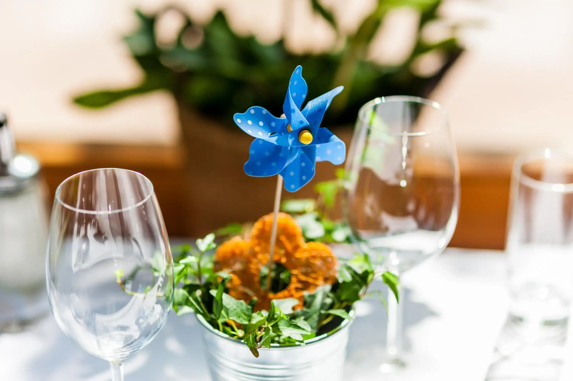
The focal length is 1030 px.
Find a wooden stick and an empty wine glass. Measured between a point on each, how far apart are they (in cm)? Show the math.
Wooden stick: at (273, 231), depth ~ 73.5 cm
Empty wine glass: at (400, 192), depth ~ 77.0 cm
Gap in the image plane ~ 9.8 cm
Depth gap = 77.0 - 73.5 = 3.5 cm
Distance = sqrt(gap in the image plane**2 + depth gap**2) = sqrt(9.8**2 + 3.5**2) = 10.4 cm
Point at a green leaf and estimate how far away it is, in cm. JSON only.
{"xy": [121, 94], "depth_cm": 124.0}
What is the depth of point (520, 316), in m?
0.856
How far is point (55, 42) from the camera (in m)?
1.710
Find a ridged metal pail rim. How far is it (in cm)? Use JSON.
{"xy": [279, 345], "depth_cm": 70.0}
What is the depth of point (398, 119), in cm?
77.9
